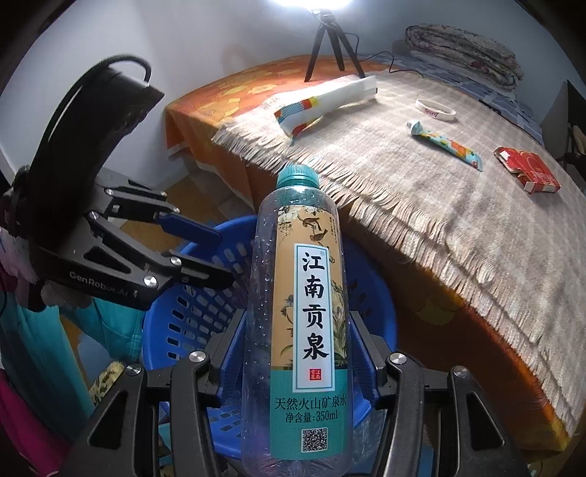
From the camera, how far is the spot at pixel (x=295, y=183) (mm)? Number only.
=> 142
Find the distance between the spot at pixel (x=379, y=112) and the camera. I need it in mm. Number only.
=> 260
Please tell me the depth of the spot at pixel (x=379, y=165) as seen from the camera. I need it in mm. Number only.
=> 201
